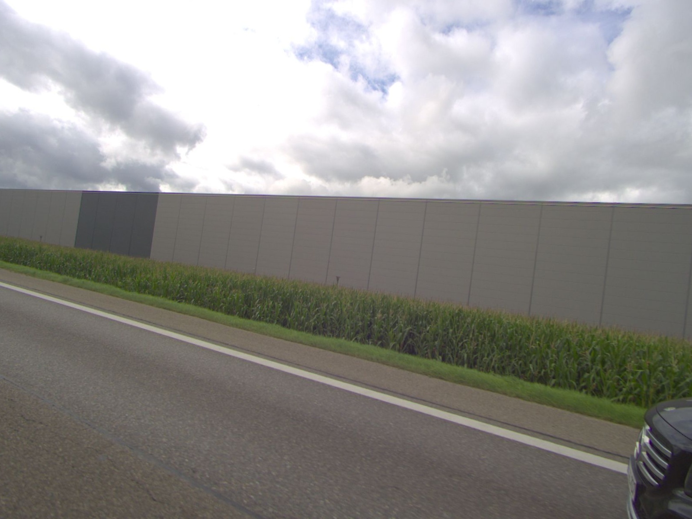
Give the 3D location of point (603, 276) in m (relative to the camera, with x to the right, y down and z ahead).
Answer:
(29.00, 1.87, 48.19)

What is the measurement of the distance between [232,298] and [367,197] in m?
48.5

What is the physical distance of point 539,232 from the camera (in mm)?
52116

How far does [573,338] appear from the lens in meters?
11.6

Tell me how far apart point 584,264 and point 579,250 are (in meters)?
1.55

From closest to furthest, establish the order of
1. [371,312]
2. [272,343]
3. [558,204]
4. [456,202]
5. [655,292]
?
[272,343]
[371,312]
[655,292]
[558,204]
[456,202]

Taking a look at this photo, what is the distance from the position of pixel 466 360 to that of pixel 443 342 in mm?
1593

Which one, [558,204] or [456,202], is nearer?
[558,204]

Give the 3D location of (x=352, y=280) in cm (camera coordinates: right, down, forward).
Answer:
(97, 298, 6435)

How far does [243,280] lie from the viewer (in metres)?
18.8

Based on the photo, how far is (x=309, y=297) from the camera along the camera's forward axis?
16.7m

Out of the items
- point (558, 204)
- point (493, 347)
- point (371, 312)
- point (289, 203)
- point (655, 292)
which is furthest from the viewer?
point (289, 203)

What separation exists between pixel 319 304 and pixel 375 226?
1889 inches

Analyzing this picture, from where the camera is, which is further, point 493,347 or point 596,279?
point 596,279

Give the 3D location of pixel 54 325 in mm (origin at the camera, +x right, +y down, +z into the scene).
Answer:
(-4860, 1057, 7055)

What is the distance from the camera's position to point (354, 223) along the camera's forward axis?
2566 inches

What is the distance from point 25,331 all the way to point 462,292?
53564 mm

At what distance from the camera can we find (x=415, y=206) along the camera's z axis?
60530 millimetres

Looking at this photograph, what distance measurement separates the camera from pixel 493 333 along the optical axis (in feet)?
45.1

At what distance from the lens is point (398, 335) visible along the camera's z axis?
44.5 feet

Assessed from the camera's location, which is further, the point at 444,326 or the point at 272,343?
the point at 444,326

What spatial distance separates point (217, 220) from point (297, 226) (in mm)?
18651

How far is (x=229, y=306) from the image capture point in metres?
17.7
